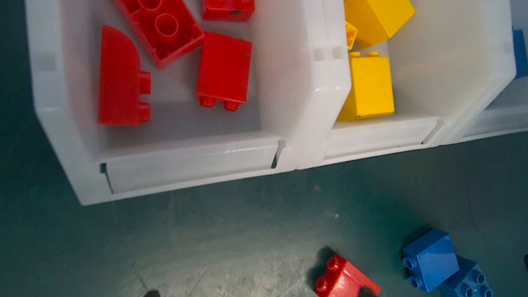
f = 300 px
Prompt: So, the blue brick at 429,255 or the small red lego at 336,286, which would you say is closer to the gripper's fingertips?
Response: the small red lego

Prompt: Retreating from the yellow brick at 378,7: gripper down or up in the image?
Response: down

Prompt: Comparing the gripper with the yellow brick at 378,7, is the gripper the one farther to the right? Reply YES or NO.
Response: NO

